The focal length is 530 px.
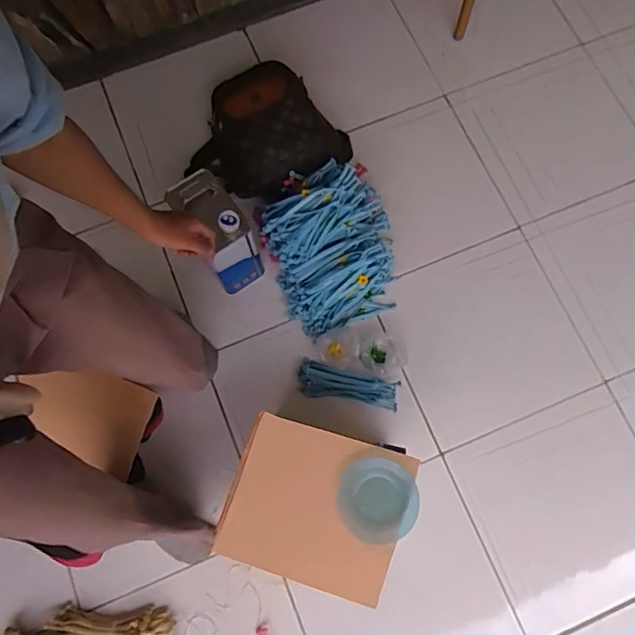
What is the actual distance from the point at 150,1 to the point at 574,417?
1260mm

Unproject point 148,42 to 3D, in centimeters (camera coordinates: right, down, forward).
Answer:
(-38.9, -63.2, 121.4)

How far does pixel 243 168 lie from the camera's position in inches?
45.08

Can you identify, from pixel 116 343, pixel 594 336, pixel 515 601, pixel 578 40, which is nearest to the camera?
pixel 116 343

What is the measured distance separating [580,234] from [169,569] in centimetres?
112.7

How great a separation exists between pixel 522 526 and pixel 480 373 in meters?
0.311

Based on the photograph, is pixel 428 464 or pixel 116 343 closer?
pixel 116 343

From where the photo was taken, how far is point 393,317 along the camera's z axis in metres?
1.158

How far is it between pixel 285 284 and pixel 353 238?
18.5 cm

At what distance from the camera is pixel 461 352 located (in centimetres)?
112.9

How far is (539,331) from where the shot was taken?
110.1cm

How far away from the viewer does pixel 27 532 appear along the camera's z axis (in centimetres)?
61.5

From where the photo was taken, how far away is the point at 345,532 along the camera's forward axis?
0.836 m

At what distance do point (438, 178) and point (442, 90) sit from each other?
202mm

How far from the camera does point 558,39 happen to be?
1291 millimetres

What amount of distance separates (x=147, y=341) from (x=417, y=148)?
2.923 ft

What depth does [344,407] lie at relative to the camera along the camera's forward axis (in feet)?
3.664

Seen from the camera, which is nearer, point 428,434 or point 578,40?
point 428,434

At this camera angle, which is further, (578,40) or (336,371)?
(578,40)

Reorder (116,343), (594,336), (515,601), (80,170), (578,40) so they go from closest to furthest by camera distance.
(80,170) < (116,343) < (515,601) < (594,336) < (578,40)

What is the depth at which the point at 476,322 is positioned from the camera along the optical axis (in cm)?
113.2

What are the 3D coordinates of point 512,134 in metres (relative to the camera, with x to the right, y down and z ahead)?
(0.457, -0.429, 1.236)

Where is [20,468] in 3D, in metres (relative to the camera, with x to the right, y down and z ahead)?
(-0.326, 0.166, 0.580)
